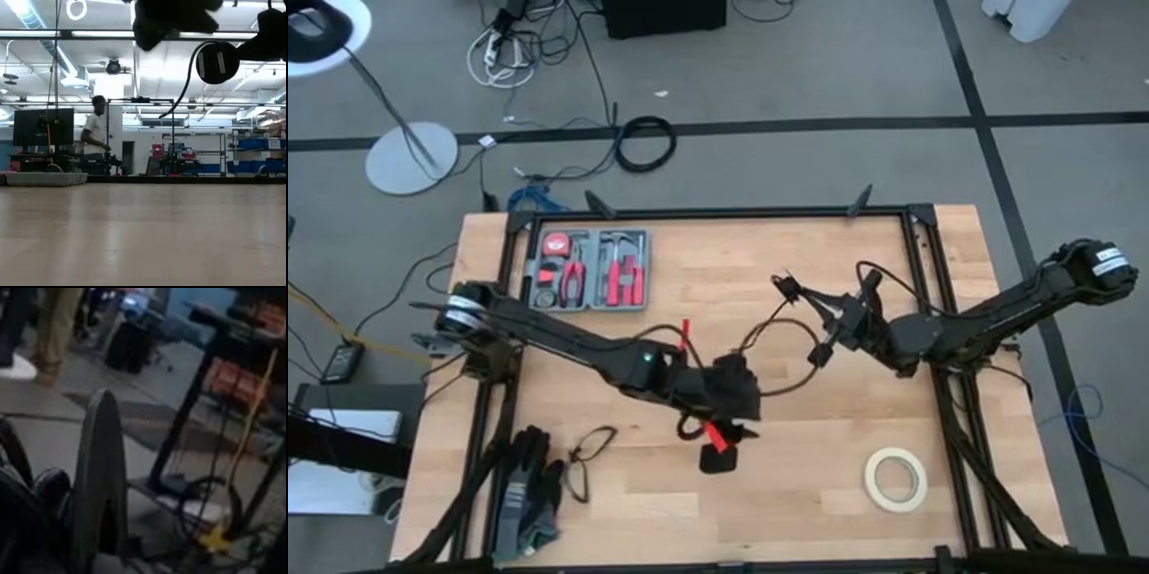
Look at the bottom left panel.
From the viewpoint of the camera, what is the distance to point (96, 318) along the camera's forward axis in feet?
18.925

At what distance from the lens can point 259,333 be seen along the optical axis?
266.7 centimetres

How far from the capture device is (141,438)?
4.223m

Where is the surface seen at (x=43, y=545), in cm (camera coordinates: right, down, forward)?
(-1.7, 1.9, 10.5)

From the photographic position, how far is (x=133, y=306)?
570.4 cm

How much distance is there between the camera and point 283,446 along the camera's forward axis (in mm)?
2570

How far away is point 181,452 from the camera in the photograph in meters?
3.525

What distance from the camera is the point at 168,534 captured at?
109.21 inches

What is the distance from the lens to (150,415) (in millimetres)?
4797

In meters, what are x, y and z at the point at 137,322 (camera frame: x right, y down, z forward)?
(-0.080, -0.943, 5.692)

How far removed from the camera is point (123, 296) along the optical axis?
568.3 centimetres

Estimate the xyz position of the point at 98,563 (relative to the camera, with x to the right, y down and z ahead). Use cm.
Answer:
(-0.7, 2.1, 9.9)
